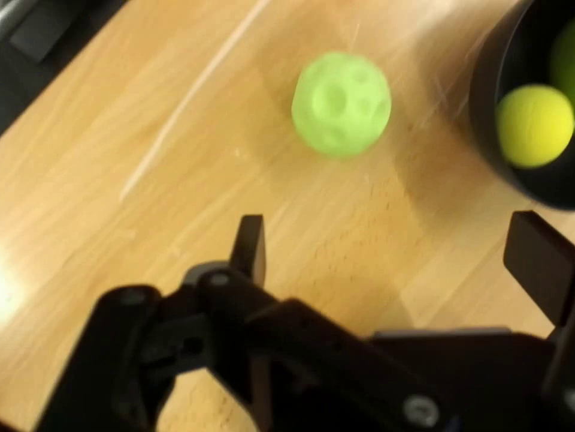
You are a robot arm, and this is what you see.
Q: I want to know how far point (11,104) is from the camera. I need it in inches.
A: 37.7 inches.
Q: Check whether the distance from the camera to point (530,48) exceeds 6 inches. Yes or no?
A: Yes.
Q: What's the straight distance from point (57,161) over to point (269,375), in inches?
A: 9.7 inches.
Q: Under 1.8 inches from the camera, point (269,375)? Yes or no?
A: No.
